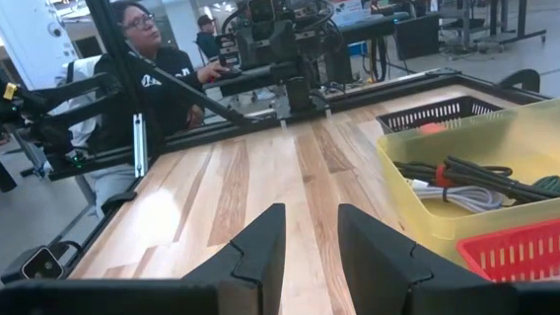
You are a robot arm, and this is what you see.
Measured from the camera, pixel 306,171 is 20.3 in away.
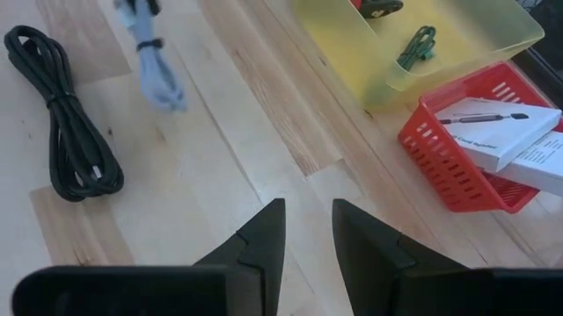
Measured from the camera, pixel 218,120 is 9.6 in away.
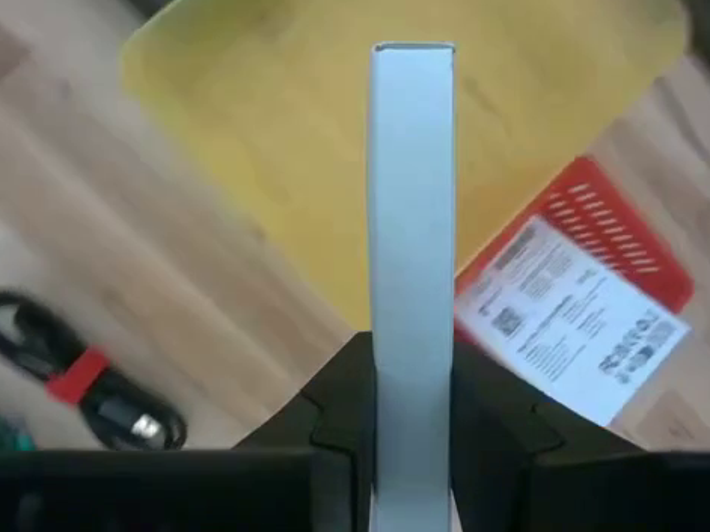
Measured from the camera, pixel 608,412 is 10.3 in away.
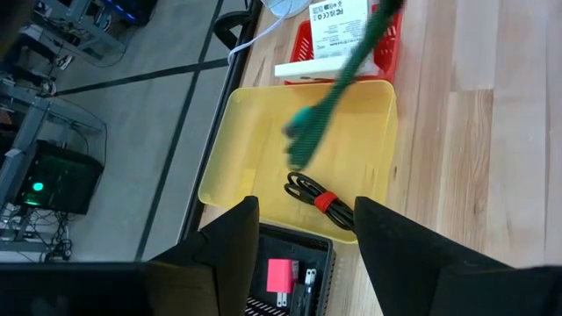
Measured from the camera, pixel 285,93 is 16.4 in away.
